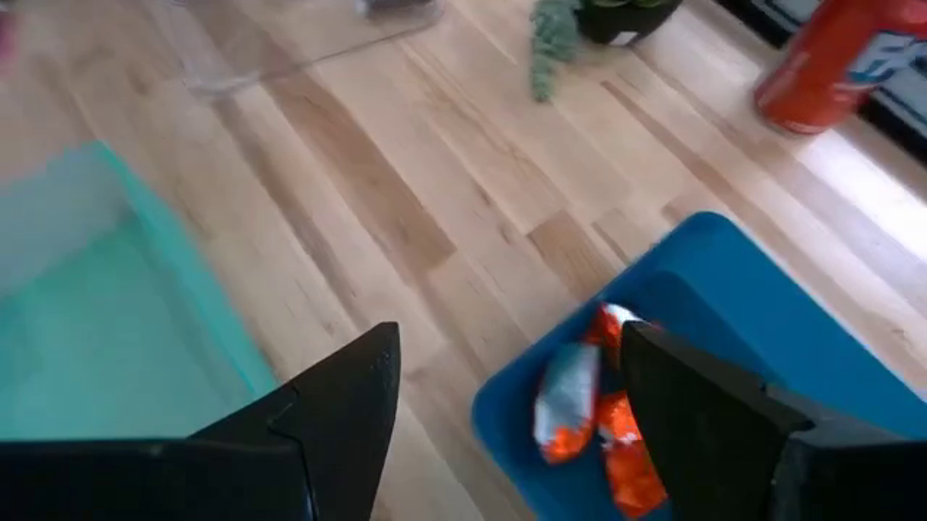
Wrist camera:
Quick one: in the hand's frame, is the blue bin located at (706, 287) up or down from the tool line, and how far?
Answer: down by 7.2 cm
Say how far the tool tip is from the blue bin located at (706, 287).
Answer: 25.2 cm
